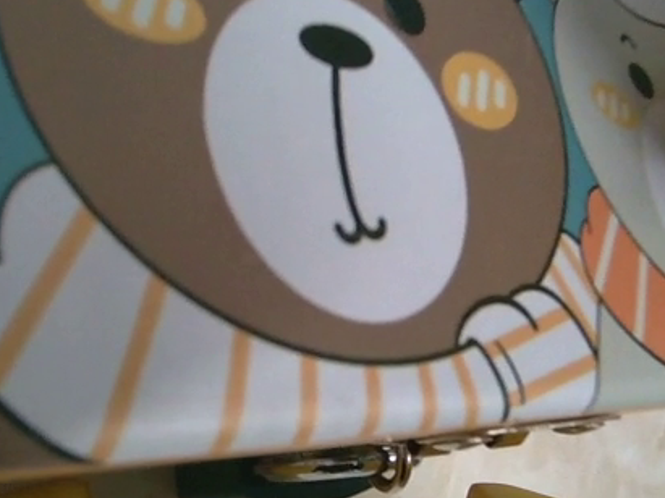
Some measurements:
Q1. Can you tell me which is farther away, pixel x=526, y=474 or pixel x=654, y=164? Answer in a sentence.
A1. Measured from the camera, the farther of pixel x=526, y=474 and pixel x=654, y=164 is pixel x=526, y=474.

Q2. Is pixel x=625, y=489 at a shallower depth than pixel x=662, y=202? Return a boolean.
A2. False

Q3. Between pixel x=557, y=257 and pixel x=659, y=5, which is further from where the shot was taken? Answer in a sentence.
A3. Between pixel x=659, y=5 and pixel x=557, y=257, the one lying at greater depth is pixel x=659, y=5.

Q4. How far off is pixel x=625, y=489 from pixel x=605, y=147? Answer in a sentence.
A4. The actual distance between pixel x=605, y=147 and pixel x=625, y=489 is close to 5.0 inches.

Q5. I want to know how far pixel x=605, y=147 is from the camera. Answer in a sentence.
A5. The range from the camera to pixel x=605, y=147 is 2.6 inches.

